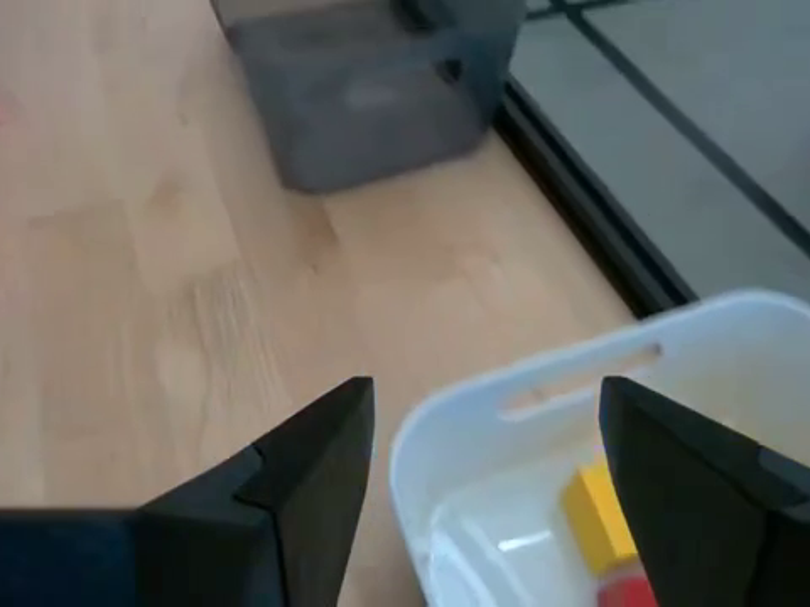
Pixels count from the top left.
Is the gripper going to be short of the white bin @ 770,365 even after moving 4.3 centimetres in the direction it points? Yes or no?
Yes

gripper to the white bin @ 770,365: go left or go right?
right

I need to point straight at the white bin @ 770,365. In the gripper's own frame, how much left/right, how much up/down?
9.6 centimetres to the right and 2.3 centimetres down

